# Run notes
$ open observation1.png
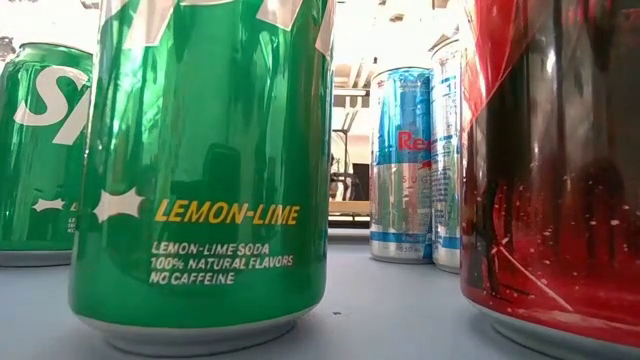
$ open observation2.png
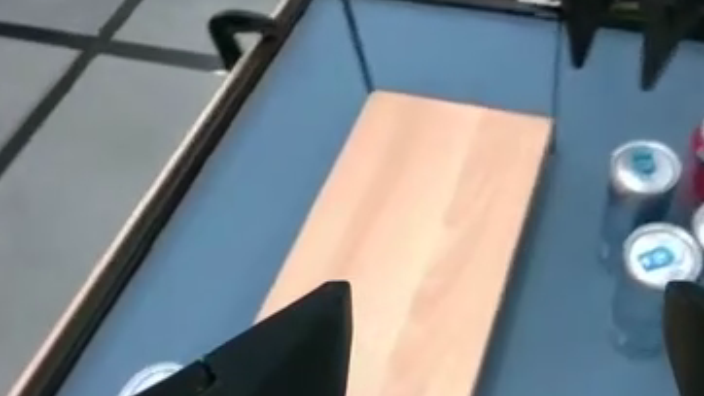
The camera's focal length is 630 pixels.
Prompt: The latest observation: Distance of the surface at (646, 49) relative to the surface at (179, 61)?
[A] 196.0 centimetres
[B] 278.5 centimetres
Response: A

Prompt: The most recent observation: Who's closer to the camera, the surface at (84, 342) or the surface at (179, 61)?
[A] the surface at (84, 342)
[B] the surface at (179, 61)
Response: A

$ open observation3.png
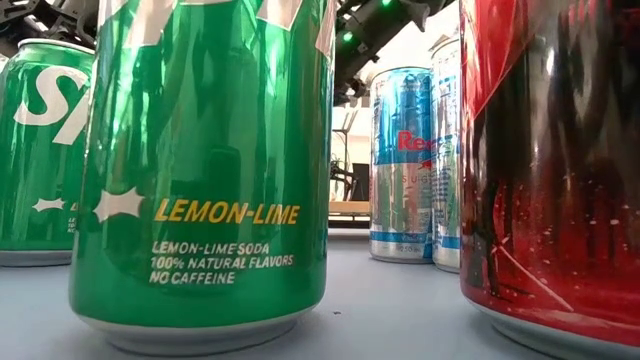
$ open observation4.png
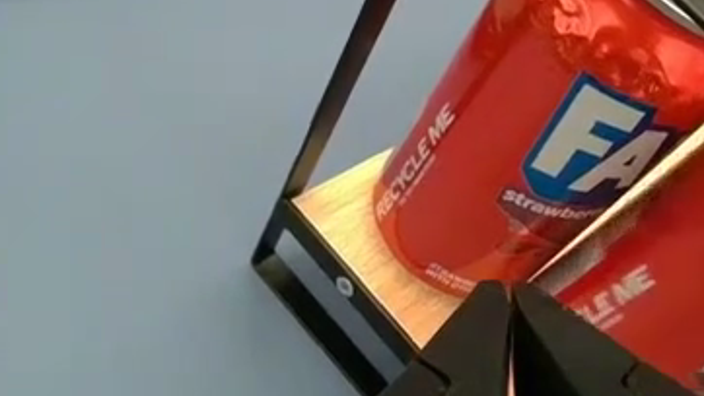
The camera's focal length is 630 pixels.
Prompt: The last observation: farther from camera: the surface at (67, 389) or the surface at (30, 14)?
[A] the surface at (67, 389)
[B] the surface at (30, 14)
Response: B

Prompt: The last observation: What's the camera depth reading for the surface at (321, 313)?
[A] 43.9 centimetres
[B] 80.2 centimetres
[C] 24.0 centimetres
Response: C

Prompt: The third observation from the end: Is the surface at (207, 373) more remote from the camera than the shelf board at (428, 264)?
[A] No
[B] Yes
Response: A

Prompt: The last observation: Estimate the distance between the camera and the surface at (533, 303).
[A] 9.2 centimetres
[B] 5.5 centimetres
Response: A

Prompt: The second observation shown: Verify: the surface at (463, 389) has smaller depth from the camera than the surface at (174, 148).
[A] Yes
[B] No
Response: A

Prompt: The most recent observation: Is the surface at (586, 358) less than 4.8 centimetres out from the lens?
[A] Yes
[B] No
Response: B

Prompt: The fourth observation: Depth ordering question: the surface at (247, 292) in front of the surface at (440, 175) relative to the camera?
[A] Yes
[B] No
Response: B

